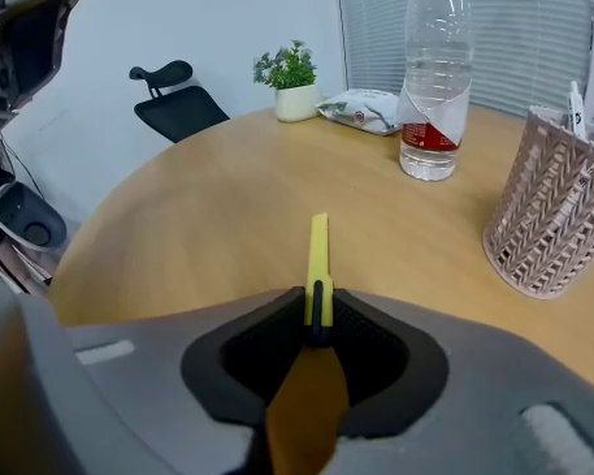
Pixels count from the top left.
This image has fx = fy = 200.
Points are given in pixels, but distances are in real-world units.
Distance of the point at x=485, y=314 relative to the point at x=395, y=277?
60 millimeters

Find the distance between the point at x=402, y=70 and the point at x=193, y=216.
895 millimeters

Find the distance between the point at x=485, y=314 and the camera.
84 millimeters

